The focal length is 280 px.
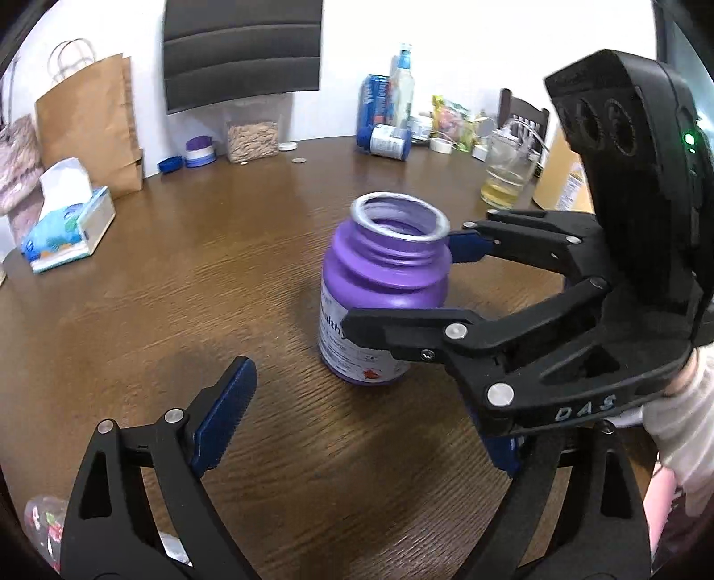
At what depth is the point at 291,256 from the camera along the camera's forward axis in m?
0.246

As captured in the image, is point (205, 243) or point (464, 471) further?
point (205, 243)

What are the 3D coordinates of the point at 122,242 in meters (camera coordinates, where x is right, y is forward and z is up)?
(-0.284, 0.243, 0.051)

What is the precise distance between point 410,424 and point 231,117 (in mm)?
490

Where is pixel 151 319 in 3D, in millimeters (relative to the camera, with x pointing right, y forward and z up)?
(-164, 175, -28)

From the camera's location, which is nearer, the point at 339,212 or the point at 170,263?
the point at 170,263

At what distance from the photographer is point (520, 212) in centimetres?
14.7

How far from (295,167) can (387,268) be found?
377mm

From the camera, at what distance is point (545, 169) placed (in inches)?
15.58

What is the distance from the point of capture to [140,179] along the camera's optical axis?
0.348 meters

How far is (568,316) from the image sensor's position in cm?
7.2

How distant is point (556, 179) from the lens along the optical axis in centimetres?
36.6

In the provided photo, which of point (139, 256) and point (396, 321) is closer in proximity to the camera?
point (396, 321)

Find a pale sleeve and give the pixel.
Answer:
[683, 428]

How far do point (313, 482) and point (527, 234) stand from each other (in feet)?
0.559

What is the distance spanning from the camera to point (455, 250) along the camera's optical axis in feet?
0.488

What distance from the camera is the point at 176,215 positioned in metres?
0.288

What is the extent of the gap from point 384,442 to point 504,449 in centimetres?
8.8
